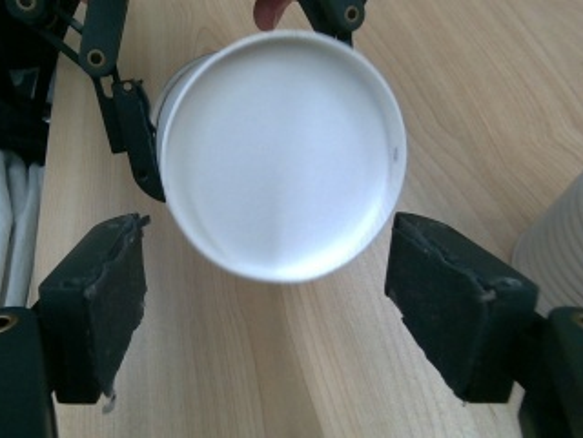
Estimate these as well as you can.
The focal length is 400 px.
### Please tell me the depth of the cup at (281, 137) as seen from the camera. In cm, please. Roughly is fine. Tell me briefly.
Close to 12 centimetres.

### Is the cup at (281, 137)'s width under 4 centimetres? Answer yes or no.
no

